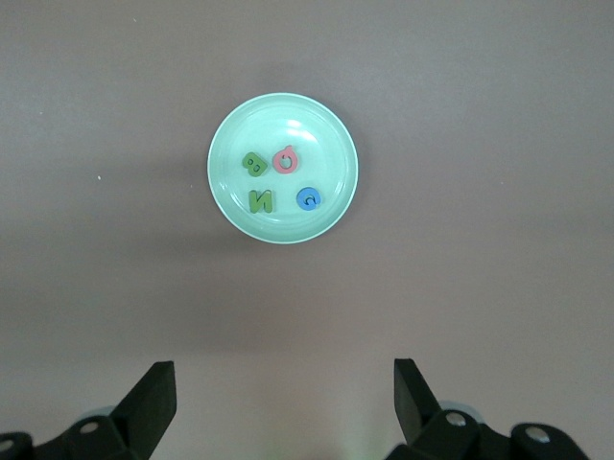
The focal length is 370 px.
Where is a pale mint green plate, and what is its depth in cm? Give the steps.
Location: (267, 124)
Edges: (207, 168), (358, 168)
Apparent size = 358 - 207 = 151 px
Physical size ≈ 19.9 cm
Distance = focal length × physical size / apparent size = 370 × 19.9 / 151 = 48.8 cm
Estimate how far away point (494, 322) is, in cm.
57.2
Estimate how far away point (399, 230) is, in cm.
53.4
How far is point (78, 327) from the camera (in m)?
0.589
